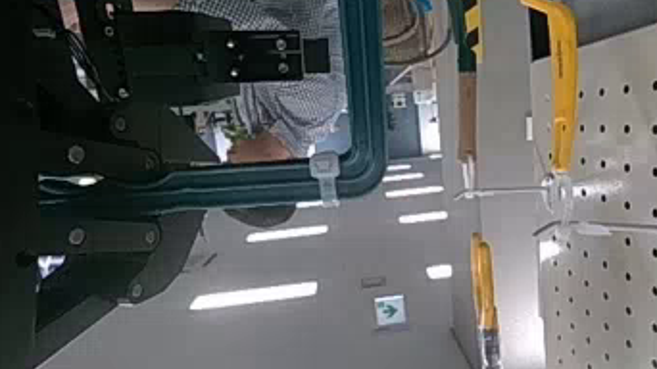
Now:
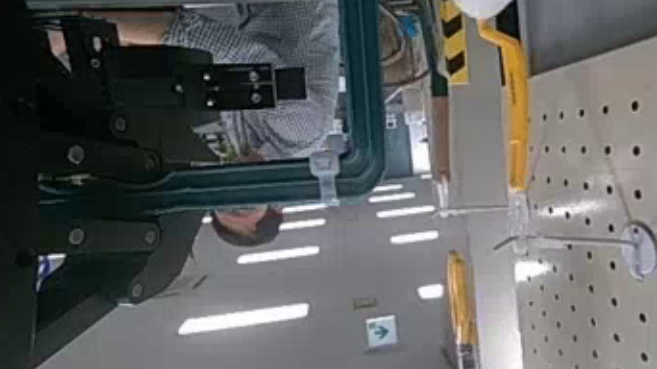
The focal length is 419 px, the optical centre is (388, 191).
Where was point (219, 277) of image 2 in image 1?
[229, 256]
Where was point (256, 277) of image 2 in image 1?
[265, 256]
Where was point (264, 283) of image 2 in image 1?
[273, 261]
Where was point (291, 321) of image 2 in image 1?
[299, 300]
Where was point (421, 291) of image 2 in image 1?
[430, 271]
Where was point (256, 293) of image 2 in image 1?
[265, 271]
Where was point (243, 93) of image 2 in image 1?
[269, 62]
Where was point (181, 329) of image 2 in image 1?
[192, 306]
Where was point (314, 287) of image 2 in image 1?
[321, 266]
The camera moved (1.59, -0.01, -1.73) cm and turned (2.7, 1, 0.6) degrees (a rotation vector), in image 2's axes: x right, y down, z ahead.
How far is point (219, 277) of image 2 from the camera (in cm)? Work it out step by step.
Match in image 1: (229, 256)
Lens distortion: small
Corrected for the turn = (229, 256) rotated by (-2.7, -1, -0.6) degrees = (220, 279)
Disparity in y = 279 - 277 = 2 px, too small to triangulate
Depth ≈ 423.5 cm
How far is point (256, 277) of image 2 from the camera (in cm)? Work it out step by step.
Match in image 1: (265, 256)
Lens distortion: small
Corrected for the turn = (265, 256) rotated by (-2.7, -1, -0.6) degrees = (257, 278)
Disparity in x = 257 - 256 = 1 px, too small to triangulate
Depth ≈ 416.8 cm
